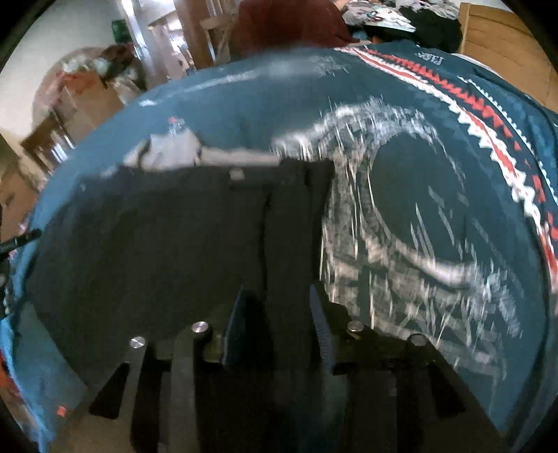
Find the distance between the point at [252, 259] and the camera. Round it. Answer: 16cm
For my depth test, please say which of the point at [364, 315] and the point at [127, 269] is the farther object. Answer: The point at [127, 269]
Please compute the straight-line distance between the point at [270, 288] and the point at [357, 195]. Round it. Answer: 11cm
